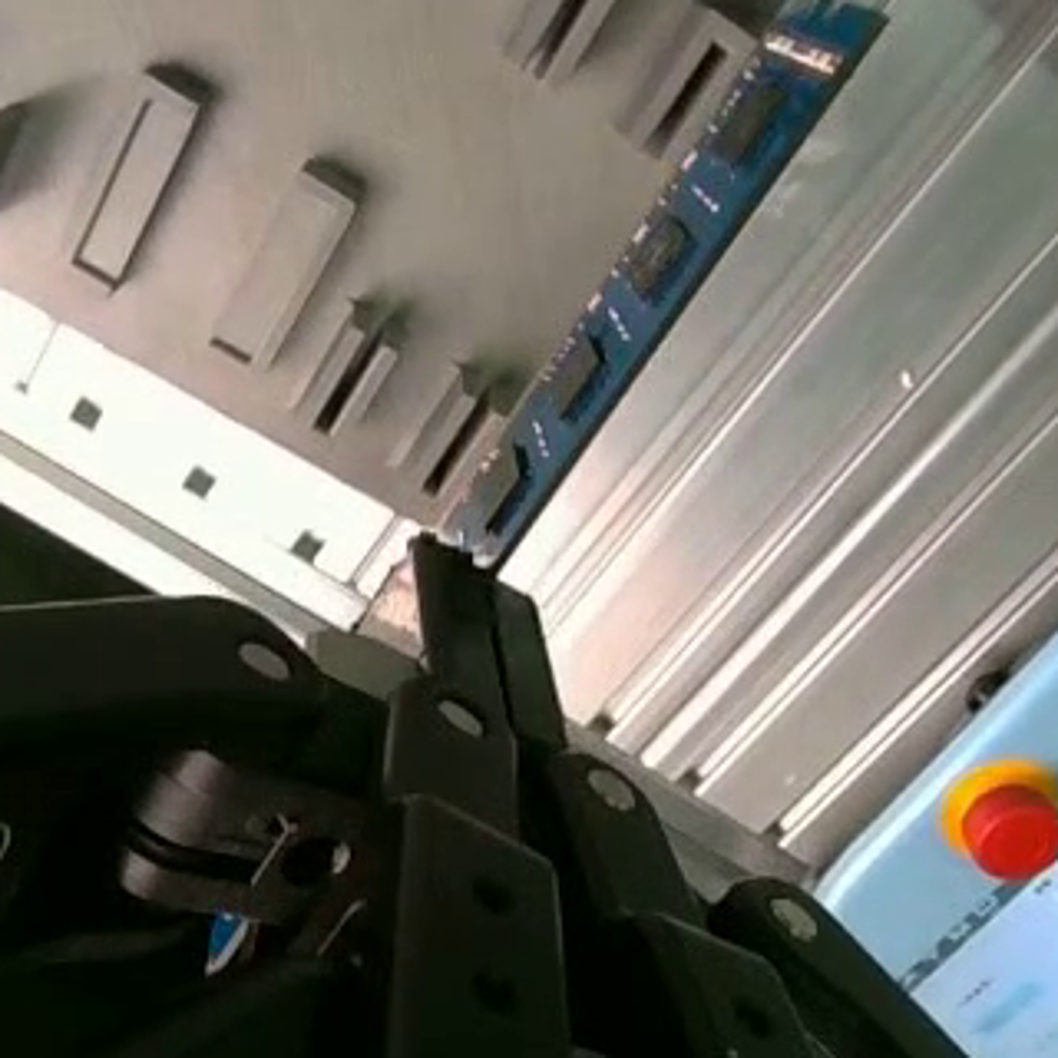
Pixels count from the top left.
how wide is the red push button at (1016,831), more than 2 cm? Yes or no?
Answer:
yes
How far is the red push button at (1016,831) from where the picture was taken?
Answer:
It's roughly 39.7 cm from the lens.
